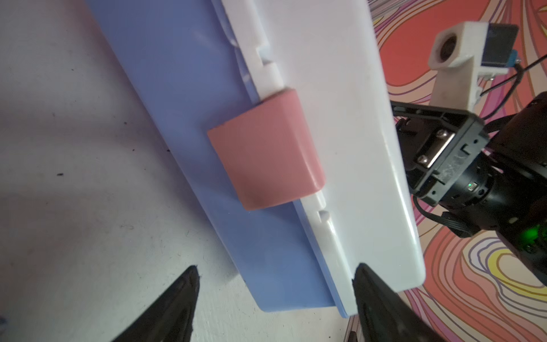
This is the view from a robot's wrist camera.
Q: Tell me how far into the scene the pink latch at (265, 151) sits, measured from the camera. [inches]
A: Approximately 3.6 in
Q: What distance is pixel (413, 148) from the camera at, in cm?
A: Approximately 15.5 cm
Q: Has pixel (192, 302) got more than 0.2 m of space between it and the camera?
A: No
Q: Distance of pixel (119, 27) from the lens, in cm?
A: Approximately 8.6 cm
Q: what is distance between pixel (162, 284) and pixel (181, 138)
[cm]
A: Approximately 10.0 cm
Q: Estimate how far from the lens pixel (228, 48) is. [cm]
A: Approximately 8.2 cm
